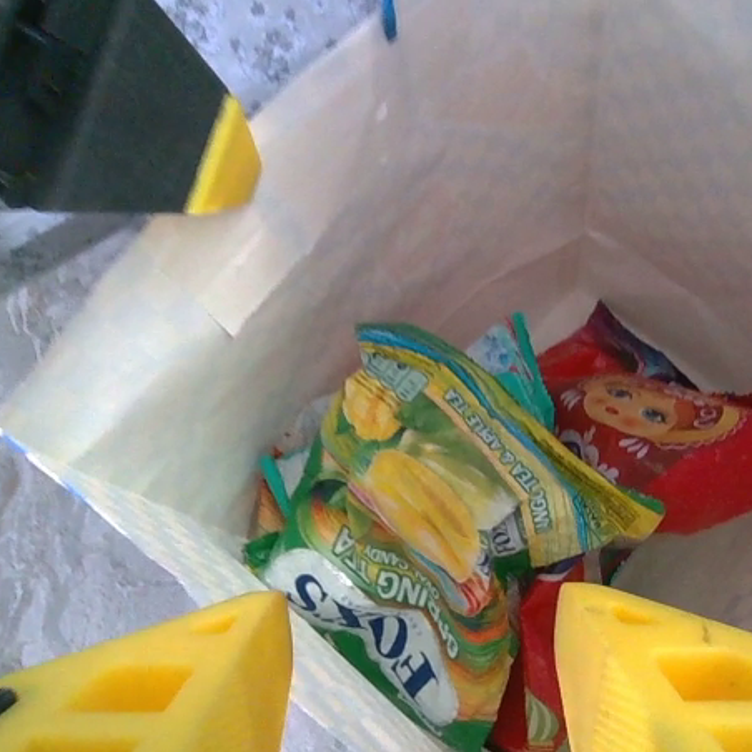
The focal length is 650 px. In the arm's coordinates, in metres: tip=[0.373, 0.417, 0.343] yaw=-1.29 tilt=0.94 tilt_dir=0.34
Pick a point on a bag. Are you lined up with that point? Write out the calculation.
Bag: at (704, 152)
Spot straight below the gripper: (463, 683)
Offset right in the picture ≈ 0.119 m
Offset up in the picture ≈ 0.206 m
Picture right, in the arm's axes = (cos(yaw), sin(yaw)) = (cos(-1.29), sin(-1.29)) = (0.277, -0.961)
Picture up, in the arm's axes = (-sin(yaw), cos(yaw)) = (0.961, 0.277)
Move = offset right × picture right + offset up × picture up = 0.119 × (0.277, -0.961) + 0.206 × (0.961, 0.277) = (0.231, -0.057) m
Goal = tip + move = (0.373, 0.417) + (0.231, -0.057) = (0.604, 0.360) m
Length of the move = √(0.231² + (-0.057)²) = 0.238 m
Lined up (within 0.02 m)? 0.238 ≥ 0.02, so no
